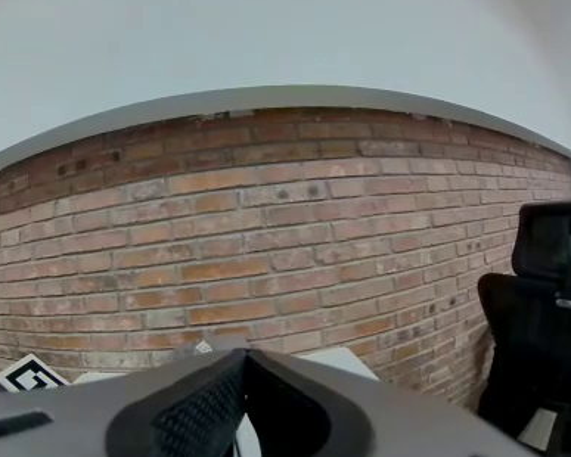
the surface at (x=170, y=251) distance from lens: 52.7 centimetres
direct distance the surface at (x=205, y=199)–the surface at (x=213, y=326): 34.2 centimetres
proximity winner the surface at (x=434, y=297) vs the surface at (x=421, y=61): The surface at (x=421, y=61)
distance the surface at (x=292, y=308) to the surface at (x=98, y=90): 75.7 centimetres
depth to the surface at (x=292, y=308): 59.0 centimetres
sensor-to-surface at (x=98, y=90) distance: 37.4 centimetres
